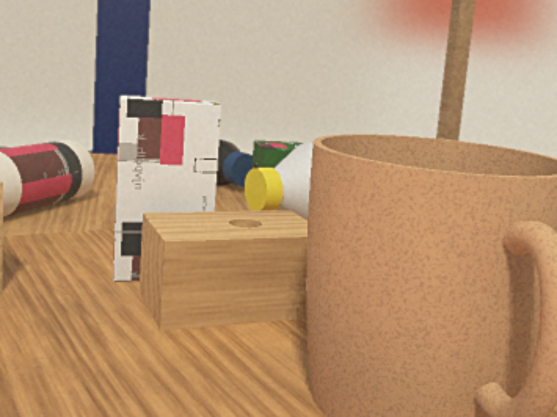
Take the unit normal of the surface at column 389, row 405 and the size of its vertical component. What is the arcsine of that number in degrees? Approximately 7°
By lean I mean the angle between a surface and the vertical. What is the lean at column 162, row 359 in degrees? Approximately 90°
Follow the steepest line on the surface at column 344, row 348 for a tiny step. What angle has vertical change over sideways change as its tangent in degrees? Approximately 84°
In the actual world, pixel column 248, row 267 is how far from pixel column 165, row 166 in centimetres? Approximately 7.8 centimeters
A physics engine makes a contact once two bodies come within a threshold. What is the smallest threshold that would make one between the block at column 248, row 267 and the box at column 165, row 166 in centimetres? Approximately 0.9 centimeters
